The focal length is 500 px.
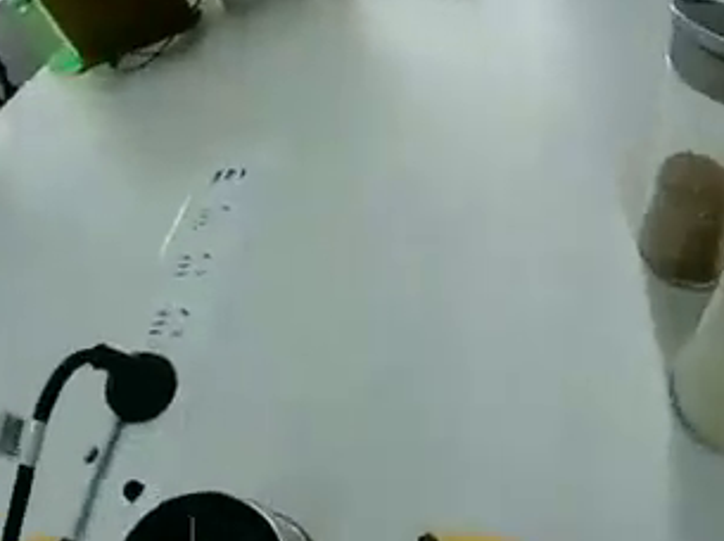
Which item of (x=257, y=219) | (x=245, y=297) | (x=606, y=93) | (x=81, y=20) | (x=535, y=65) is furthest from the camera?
(x=81, y=20)

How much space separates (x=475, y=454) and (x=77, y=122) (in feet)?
1.846

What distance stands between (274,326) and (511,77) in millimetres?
273

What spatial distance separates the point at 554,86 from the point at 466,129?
0.093 m

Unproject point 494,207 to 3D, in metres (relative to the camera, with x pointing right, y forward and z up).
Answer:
(0.075, 0.270, 0.035)

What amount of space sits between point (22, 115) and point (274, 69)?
1.533 feet

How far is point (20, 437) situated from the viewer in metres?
0.144

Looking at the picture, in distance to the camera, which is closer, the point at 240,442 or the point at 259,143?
the point at 240,442

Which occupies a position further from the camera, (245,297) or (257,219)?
(257,219)

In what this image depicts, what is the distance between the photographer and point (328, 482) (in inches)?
7.26

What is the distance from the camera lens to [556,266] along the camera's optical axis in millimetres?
236

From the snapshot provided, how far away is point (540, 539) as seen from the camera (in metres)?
0.155

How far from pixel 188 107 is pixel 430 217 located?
0.291 metres

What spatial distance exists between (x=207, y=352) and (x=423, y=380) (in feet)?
0.355

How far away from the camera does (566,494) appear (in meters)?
0.164

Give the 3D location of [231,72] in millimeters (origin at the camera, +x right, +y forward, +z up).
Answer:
(-125, 475, 207)

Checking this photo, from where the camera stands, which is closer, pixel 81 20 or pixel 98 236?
pixel 98 236

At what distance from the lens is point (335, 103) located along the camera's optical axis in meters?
0.381

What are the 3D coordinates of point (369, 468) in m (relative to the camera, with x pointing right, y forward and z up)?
(0.005, 0.186, -0.077)

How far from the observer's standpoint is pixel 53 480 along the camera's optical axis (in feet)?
0.652

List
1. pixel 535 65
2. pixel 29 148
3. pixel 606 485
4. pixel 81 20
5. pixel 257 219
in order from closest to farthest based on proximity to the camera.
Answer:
pixel 606 485
pixel 257 219
pixel 535 65
pixel 29 148
pixel 81 20

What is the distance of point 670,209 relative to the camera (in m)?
0.197

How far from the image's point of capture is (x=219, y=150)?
37.1cm
